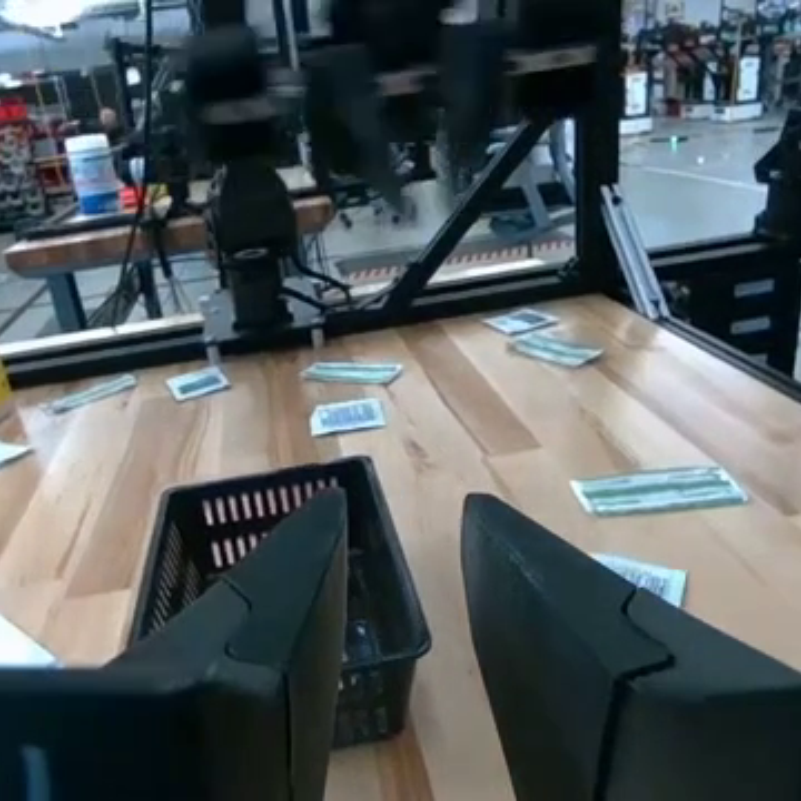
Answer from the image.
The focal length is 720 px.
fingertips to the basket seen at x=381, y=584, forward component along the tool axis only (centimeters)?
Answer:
18.8cm
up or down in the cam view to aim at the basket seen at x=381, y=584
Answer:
Down
